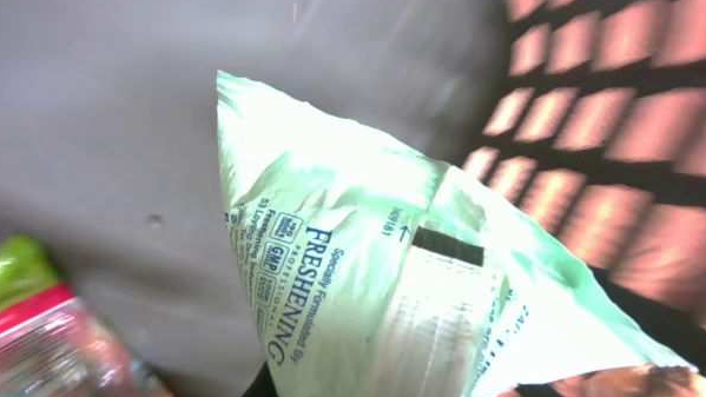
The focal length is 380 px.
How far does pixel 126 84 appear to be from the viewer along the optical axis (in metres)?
0.15

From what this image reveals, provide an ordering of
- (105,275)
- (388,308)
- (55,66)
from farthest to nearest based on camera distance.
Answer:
(105,275) > (55,66) > (388,308)

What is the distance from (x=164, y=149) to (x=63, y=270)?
70 millimetres

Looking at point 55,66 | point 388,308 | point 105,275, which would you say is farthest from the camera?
point 105,275

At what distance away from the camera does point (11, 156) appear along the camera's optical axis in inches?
5.95

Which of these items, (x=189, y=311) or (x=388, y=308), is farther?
(x=189, y=311)

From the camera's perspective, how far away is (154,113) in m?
0.16

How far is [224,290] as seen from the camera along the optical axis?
0.597ft

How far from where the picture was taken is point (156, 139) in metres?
0.16

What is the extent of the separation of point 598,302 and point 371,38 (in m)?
0.13

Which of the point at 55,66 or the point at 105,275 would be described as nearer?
the point at 55,66

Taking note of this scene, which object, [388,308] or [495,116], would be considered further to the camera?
[495,116]

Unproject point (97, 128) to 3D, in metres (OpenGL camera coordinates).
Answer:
(-0.103, 0.028, -0.154)

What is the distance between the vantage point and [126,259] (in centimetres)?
17.1

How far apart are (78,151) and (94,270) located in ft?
0.17

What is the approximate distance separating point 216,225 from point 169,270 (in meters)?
0.03

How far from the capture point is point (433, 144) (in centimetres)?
18.2

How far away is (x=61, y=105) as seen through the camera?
150 millimetres

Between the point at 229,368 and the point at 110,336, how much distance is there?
57mm

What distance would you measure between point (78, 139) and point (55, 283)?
6.5cm

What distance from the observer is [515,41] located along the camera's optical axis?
6.55 inches

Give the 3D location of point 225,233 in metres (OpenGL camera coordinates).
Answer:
(-0.058, -0.016, -0.176)

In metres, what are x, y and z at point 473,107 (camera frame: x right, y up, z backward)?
(0.057, 0.043, -0.178)
